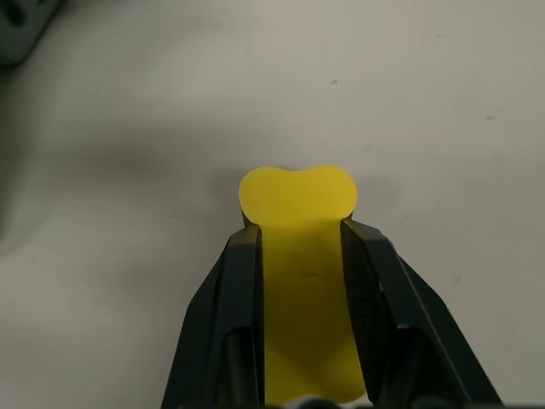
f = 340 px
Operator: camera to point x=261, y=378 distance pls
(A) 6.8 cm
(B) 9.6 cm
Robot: A
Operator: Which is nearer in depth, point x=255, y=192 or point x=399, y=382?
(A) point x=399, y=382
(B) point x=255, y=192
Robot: A
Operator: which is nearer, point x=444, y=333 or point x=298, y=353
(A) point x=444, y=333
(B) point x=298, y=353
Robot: A
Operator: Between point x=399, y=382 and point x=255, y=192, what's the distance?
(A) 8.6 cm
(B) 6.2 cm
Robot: B
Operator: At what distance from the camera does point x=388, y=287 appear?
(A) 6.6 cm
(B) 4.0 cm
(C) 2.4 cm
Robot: A
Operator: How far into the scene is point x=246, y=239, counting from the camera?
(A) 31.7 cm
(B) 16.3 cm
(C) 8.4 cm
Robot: C
